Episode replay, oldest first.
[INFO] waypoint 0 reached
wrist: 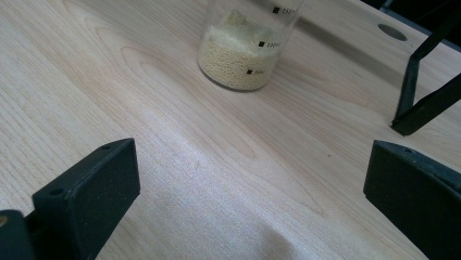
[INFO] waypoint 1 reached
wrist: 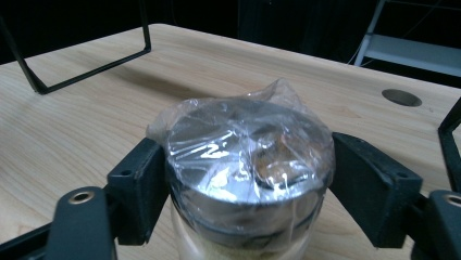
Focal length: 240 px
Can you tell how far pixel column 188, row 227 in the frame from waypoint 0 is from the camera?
4.1 in
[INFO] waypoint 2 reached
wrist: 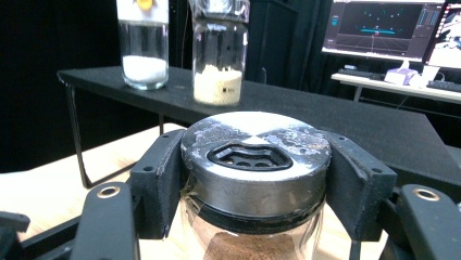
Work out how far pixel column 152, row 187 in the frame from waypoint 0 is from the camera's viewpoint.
4.4 in
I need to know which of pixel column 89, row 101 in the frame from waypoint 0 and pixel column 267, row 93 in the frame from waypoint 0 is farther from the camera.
Pixel column 267, row 93 in the frame from waypoint 0
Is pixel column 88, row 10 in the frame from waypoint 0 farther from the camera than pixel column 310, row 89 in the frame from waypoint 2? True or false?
False
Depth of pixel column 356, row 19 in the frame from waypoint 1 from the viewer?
65.4 in
